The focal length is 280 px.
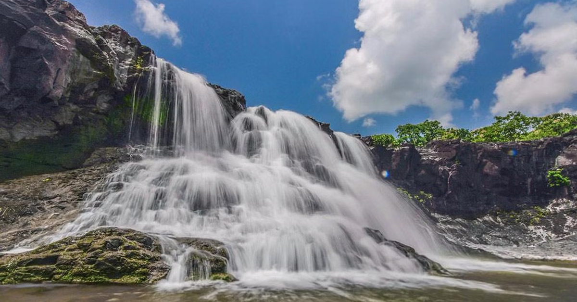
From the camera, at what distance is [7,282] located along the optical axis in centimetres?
633

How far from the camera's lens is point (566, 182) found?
1010 inches

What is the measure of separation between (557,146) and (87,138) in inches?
1571

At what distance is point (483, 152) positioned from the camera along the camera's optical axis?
2828 cm

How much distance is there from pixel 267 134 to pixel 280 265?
14246 millimetres

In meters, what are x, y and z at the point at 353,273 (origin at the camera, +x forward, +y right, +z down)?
(8.61, 1.99, 3.78)

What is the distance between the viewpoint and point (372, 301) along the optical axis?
5.64 metres

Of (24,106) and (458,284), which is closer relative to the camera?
(458,284)

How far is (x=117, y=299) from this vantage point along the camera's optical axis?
5230 millimetres

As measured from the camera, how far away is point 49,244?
305 inches

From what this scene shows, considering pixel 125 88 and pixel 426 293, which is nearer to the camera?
pixel 426 293

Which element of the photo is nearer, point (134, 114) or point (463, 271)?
point (463, 271)

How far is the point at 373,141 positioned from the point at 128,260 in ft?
90.2

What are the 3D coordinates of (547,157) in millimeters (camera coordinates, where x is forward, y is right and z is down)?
(27641, 25618, 594)

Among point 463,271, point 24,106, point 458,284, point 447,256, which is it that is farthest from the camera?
point 447,256

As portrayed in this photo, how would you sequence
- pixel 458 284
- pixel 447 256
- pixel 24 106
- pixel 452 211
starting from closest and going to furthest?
pixel 458 284
pixel 24 106
pixel 447 256
pixel 452 211

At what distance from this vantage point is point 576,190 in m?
25.3

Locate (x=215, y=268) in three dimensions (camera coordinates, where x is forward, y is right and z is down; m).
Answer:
(7.49, -1.96, 3.15)

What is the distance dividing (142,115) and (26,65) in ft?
19.8

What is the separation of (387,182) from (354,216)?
1296cm

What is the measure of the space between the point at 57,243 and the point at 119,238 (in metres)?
1.66

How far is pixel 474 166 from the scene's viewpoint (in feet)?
91.7

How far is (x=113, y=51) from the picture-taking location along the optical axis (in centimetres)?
1834
